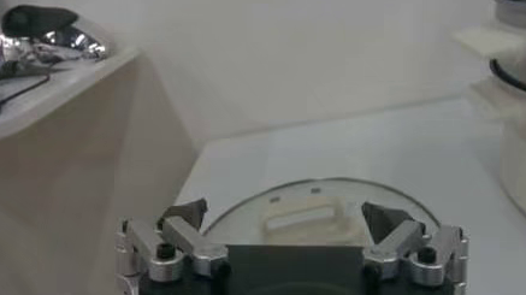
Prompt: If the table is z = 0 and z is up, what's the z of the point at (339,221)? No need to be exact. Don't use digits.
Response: Four centimetres.

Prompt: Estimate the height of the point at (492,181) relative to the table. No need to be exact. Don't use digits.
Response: Zero centimetres.

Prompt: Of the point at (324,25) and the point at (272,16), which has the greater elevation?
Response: The point at (272,16).

